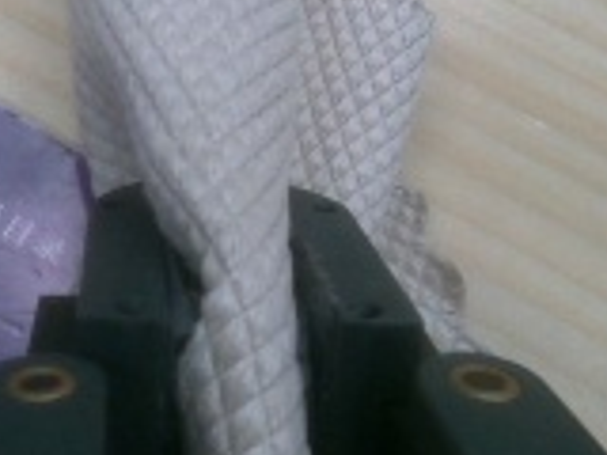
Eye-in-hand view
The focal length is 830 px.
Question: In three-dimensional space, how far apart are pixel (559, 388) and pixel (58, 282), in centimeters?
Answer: Roughly 8 cm.

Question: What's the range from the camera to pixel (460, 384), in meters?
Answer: Depth: 0.07 m.

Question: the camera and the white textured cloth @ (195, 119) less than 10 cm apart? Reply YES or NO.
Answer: YES

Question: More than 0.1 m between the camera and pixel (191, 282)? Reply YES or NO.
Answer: NO

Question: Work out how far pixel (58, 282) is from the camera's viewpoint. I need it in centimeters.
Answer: 12 cm or so.

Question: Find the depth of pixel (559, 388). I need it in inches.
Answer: Around 6 in.

